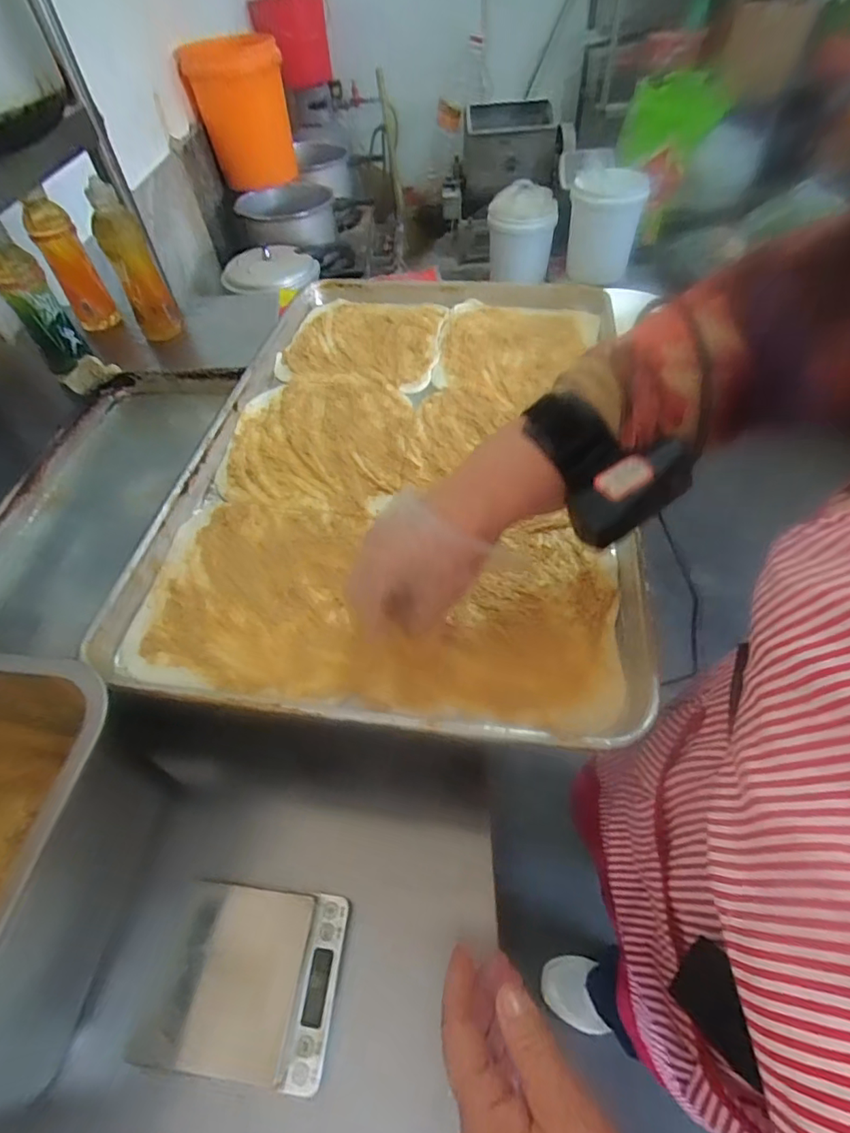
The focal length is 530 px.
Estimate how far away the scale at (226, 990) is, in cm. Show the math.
Opposite edges: (260, 888), (221, 1081)
Physical size ~ 13.3 cm
Size in pixels = sqrt((260 - 221)**2 + (1081 - 888)**2) = 197 px
Distance = focal length * physical size / size in pixels = 530 * 13.3 / 197 = 35.8 cm
